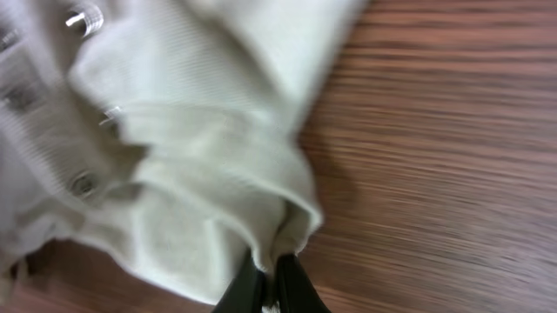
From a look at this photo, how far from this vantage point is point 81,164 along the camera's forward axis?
118 millimetres

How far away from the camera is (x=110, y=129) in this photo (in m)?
0.112

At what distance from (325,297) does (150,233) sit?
0.260 feet

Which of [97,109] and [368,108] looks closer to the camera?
[368,108]

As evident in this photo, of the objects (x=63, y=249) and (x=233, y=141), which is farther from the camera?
(x=63, y=249)

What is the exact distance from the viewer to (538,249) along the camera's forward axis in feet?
0.268

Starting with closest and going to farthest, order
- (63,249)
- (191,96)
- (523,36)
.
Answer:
1. (523,36)
2. (191,96)
3. (63,249)

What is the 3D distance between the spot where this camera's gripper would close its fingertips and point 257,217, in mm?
16

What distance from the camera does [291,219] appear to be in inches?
3.94

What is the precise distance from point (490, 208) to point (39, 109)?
0.168 metres

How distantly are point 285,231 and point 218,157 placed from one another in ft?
0.116

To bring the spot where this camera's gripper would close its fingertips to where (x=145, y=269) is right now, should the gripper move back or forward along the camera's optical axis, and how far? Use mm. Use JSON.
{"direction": "forward", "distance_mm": 36}

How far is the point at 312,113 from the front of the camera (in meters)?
0.087

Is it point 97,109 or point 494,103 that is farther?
point 97,109

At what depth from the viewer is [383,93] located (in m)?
0.080

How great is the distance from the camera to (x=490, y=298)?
0.299ft

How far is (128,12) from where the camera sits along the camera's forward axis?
0.093m

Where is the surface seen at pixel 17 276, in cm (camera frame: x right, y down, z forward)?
(-15.7, 7.4, 17.1)

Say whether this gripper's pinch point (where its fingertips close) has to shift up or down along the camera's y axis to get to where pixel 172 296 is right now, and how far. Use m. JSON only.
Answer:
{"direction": "down", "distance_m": 0.035}

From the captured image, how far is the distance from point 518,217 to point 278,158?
72 mm

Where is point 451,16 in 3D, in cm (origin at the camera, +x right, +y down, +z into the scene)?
(4.4, -3.4, 6.9)

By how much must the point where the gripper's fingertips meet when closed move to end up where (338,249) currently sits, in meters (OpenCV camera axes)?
(0.023, -0.001, 0.007)

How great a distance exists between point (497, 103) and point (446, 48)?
0.064 feet

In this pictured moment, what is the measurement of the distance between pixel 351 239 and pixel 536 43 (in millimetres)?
74

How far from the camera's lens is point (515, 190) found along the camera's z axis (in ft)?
0.257

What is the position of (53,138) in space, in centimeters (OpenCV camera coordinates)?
(-9.3, -0.7, 11.7)

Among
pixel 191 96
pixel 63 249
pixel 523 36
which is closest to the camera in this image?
pixel 523 36
